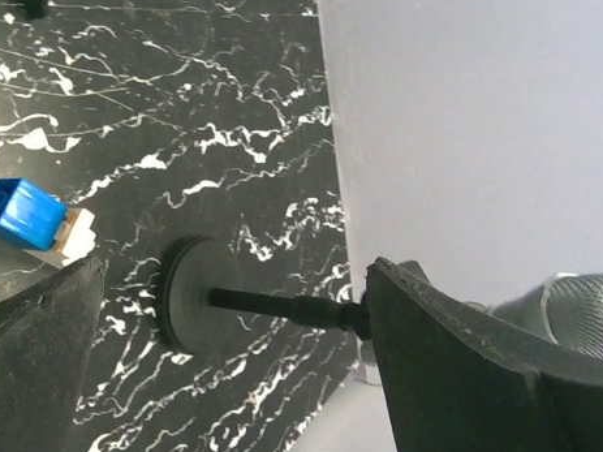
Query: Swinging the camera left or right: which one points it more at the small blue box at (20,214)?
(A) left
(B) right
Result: (A) left
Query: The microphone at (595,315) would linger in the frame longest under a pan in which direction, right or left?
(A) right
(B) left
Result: (A) right
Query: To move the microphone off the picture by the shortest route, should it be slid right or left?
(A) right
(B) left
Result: (A) right
